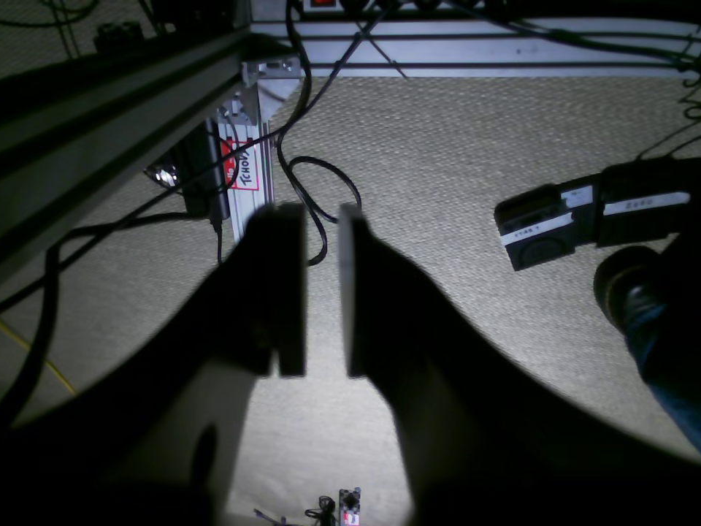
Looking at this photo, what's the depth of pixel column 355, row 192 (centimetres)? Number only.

69.8

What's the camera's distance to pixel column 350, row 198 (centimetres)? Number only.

70.7

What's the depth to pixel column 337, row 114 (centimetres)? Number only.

63.1

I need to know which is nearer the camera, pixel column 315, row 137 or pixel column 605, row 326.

pixel column 315, row 137

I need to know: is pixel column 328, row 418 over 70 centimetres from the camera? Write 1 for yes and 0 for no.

1

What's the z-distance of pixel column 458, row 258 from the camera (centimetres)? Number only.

76.2

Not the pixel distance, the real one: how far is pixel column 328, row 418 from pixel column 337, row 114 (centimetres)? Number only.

80.6

